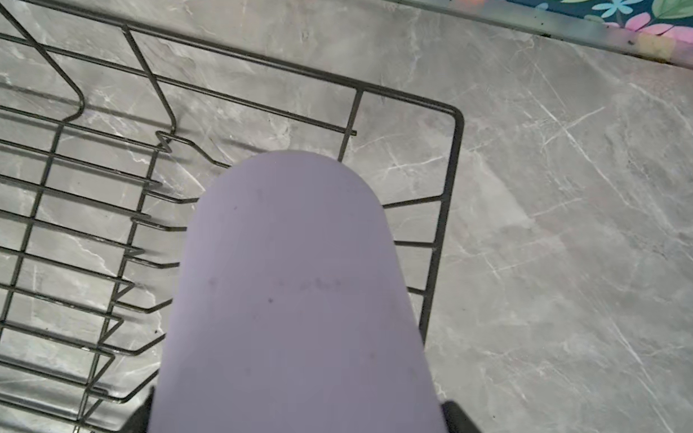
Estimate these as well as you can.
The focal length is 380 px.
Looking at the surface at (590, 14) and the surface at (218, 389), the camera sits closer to the surface at (218, 389).
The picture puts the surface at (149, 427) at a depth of 3 in.
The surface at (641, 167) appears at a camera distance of 15 in.
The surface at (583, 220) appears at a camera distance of 14 in.
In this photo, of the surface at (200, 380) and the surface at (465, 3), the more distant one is the surface at (465, 3).
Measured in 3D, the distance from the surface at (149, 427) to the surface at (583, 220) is 15 in.
